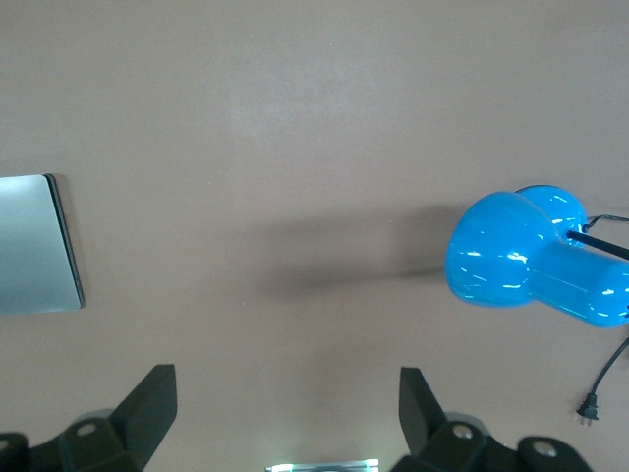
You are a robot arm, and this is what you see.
Wrist camera view: which way, up or down, to aim the gripper at the blue desk lamp?

up

If the end effector travels 30 cm straight along where it's pointed, does it stop short of the blue desk lamp?

no

Side of the blue desk lamp with respect to the end effector: left or right?

right

